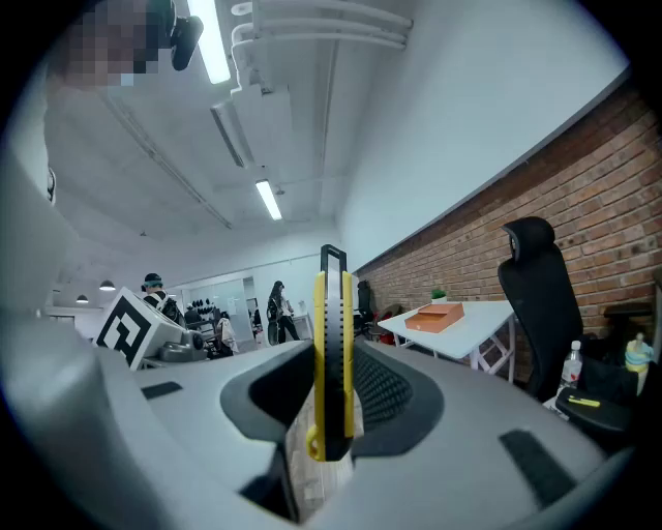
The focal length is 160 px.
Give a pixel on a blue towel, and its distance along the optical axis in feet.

not in this picture

Relative to the camera, is the box at pixel (434, 317) farther off than the surface at (291, 206)? Yes or no?

no

how far the knife at pixel (333, 351) from the surface at (397, 294)
In feet, please.

7.6

